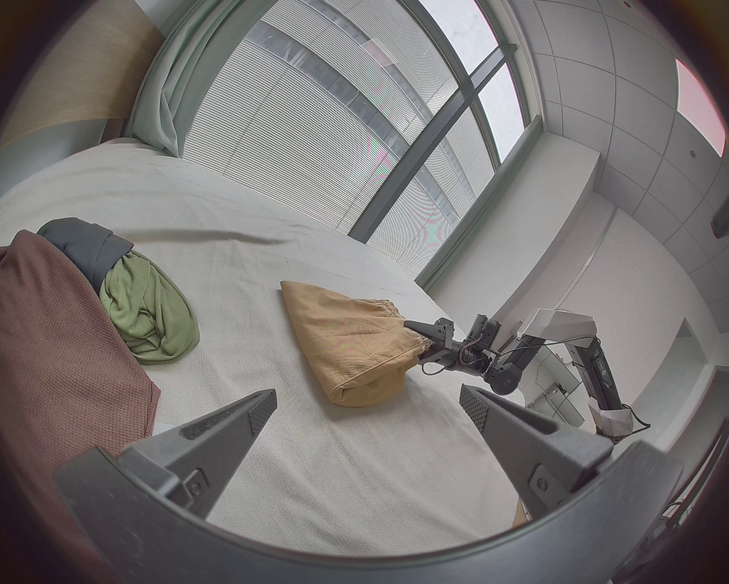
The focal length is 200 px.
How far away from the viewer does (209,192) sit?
0.482m

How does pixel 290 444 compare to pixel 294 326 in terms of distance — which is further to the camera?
pixel 294 326

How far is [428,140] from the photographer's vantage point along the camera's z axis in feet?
3.933

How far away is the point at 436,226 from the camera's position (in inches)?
72.94

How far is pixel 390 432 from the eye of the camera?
25.2 cm

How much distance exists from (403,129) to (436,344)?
1522mm

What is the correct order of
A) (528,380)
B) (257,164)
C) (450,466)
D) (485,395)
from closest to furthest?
(485,395) → (450,466) → (257,164) → (528,380)

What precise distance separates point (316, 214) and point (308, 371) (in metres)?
1.190

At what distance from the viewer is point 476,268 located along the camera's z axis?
192.2 cm

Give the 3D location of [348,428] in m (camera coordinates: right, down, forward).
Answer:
(-0.020, 0.174, 0.222)

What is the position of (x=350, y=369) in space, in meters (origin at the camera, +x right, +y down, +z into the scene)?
(-0.018, 0.098, 0.242)

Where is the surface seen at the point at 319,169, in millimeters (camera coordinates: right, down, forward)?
(-269, -745, 1058)

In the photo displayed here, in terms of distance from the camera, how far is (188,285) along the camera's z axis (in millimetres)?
224

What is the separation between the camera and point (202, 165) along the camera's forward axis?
68.4cm

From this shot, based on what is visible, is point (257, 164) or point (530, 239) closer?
point (257, 164)

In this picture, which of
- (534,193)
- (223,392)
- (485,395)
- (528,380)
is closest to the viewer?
(485,395)

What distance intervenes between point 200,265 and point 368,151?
1.289m

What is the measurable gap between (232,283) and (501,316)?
8.066 feet

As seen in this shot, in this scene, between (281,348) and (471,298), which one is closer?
(281,348)

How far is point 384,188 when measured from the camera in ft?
4.537

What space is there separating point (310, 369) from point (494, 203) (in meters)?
2.443

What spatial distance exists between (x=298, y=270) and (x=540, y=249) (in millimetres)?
2234

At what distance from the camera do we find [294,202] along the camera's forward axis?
3.630 feet
